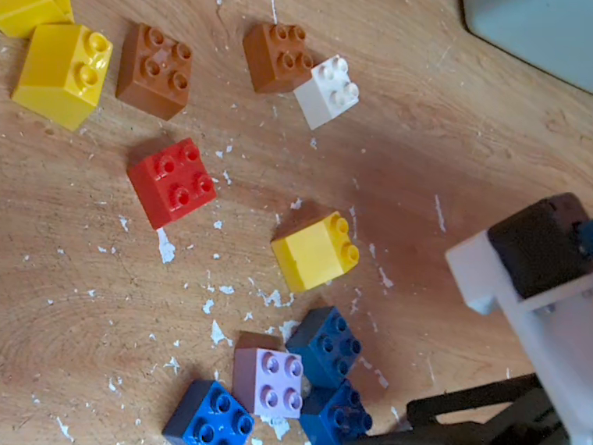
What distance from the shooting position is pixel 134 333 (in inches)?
9.47

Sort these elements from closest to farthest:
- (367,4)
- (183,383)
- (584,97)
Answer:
(183,383)
(367,4)
(584,97)

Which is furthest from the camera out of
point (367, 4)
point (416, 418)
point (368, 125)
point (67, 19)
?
point (367, 4)

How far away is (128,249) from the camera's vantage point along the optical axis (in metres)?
0.25

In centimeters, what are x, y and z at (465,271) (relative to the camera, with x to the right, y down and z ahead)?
(7.0, 2.2, 25.8)

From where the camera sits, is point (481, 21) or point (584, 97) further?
point (584, 97)

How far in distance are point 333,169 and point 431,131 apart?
0.13 m

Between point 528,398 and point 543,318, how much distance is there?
0.133 feet

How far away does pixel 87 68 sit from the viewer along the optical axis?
0.22 m

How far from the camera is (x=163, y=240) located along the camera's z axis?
264 mm

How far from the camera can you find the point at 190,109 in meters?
0.30

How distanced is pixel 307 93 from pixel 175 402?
0.660ft

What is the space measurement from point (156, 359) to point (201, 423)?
0.122ft

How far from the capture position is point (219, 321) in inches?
11.00

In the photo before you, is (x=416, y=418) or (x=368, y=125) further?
(x=368, y=125)

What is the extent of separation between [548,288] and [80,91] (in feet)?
0.68

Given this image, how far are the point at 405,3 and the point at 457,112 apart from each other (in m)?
0.09

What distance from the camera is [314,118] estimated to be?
35.9 centimetres

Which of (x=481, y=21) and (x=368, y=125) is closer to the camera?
(x=368, y=125)

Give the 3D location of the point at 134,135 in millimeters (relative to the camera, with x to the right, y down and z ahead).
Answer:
(-85, -42, 265)

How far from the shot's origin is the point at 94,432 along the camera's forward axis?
0.21 meters

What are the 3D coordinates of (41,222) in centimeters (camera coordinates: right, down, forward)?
(-11.5, -0.1, 22.0)

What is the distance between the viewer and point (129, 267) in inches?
9.71
